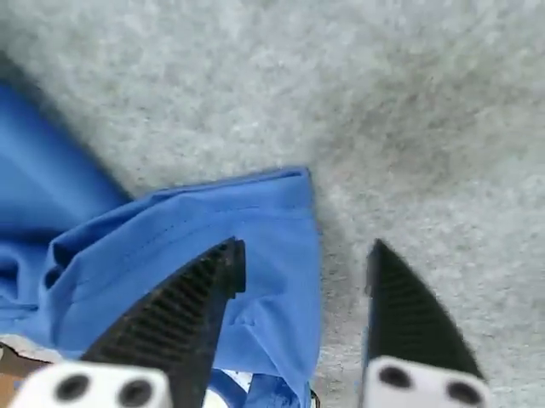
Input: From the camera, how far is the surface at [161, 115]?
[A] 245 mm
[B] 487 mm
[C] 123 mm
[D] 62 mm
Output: C
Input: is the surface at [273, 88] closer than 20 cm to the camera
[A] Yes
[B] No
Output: A
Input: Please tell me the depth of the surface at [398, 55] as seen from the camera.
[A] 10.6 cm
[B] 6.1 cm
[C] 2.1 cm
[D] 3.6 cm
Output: A
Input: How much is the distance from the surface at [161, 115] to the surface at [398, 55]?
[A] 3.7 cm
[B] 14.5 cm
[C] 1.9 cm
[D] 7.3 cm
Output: D
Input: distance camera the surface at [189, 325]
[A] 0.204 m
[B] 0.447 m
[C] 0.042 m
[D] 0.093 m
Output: D
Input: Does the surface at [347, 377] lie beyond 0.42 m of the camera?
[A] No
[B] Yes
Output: A
